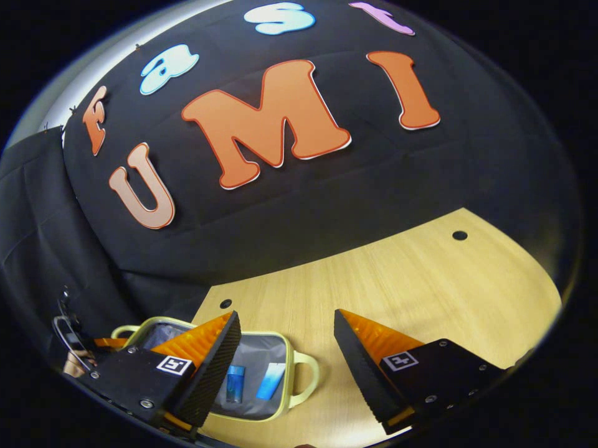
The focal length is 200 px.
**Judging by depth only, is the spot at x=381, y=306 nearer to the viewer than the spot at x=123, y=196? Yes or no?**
yes

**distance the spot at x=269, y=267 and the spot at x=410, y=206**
I'd say 52.9cm.

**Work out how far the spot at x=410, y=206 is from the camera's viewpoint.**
56.4cm.

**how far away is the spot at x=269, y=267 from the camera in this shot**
Maybe 68.8cm.

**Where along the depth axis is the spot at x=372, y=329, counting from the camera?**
I'd say 11.0cm.

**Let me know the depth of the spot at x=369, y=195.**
That's 54.1cm.

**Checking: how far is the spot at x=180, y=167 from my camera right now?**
Around 46.3cm.

